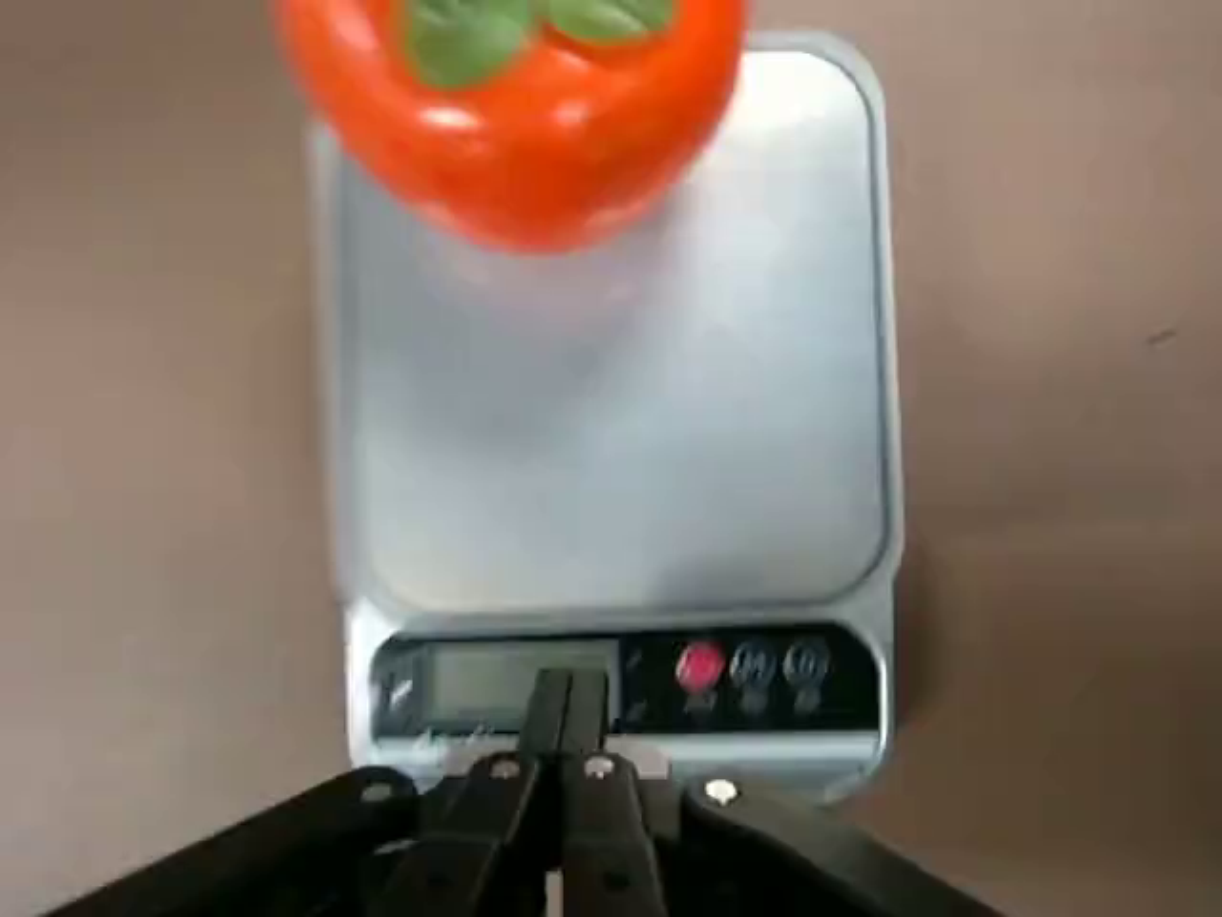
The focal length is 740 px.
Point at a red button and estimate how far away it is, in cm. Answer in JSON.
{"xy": [699, 665], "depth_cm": 20.7}
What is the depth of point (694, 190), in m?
0.190
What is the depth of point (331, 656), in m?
0.226
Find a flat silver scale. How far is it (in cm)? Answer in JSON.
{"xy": [611, 413], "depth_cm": 19.2}
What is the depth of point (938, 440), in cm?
22.2
